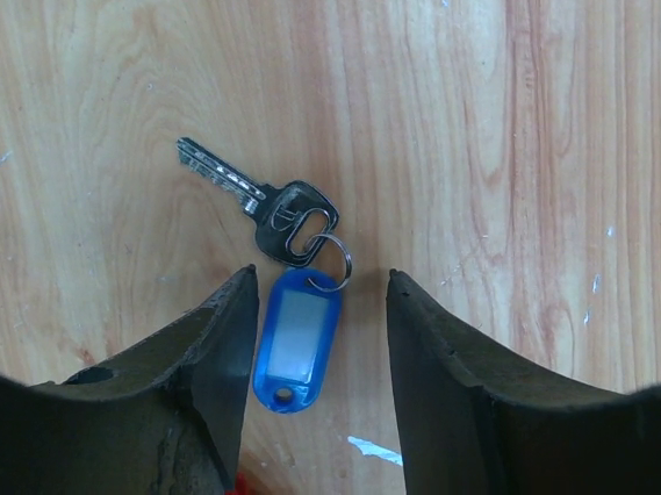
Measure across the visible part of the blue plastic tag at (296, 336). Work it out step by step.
True size ≈ 4.7 cm
Endpoints: (278, 411), (313, 269)
Size in the image = √((313 - 278)² + (411 - 269)²) = 146 px
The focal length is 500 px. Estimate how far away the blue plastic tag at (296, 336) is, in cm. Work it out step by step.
Depth = focal length · true size / size in the image = 500 · 4.7 / 146 = 16.1 cm
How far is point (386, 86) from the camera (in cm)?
14.6
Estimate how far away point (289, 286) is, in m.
0.152
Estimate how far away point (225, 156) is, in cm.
15.0
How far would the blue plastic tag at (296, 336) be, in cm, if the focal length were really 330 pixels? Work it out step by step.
Depth = focal length · true size / size in the image = 330 · 4.7 / 146 = 10.6 cm
